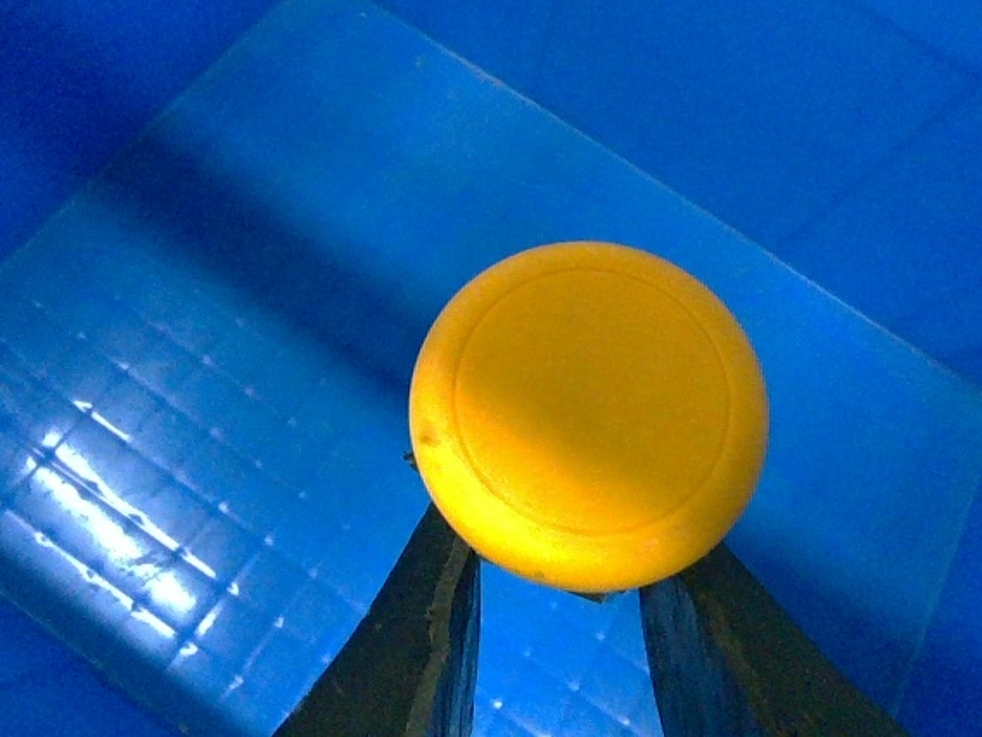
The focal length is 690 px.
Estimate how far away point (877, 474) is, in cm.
29.8
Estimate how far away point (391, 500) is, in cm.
27.3
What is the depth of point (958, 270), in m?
0.267
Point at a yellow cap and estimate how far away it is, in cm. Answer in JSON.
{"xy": [590, 409], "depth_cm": 7.1}
